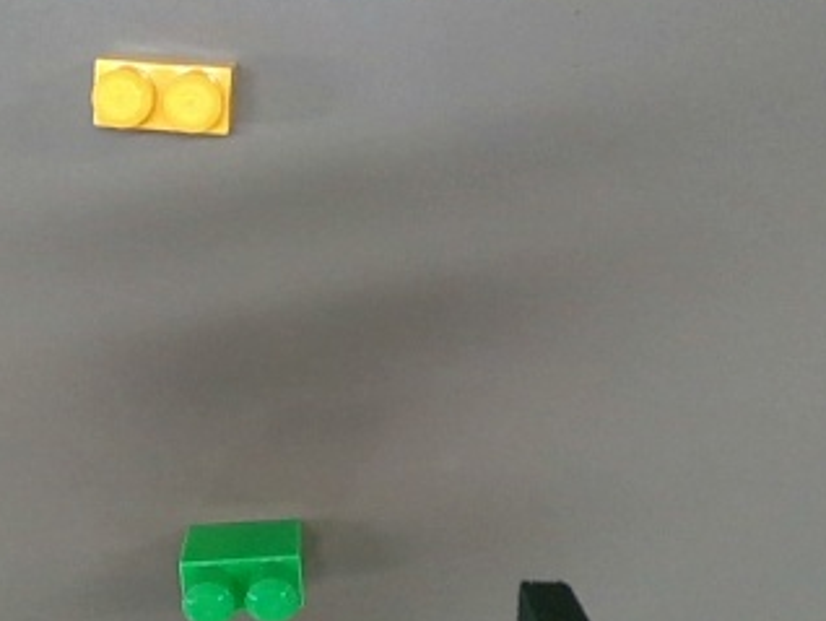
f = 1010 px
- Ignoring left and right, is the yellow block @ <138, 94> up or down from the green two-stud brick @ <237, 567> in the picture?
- up
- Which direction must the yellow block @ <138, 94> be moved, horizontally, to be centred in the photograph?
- right
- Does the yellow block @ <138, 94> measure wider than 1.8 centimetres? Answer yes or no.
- yes
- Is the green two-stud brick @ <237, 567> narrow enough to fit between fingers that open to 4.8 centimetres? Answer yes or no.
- no
